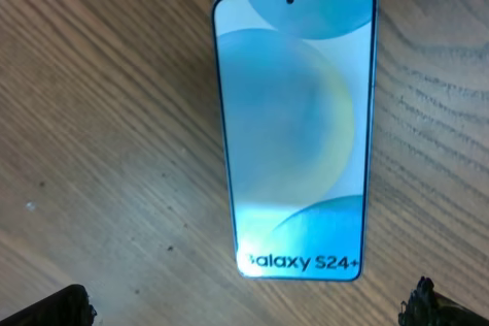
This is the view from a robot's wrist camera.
Q1. Euclidean distance, fingertips → the phone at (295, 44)? No need to be exact. Tell me briefly.
A1. The separation between the fingertips and the phone measures 12cm.

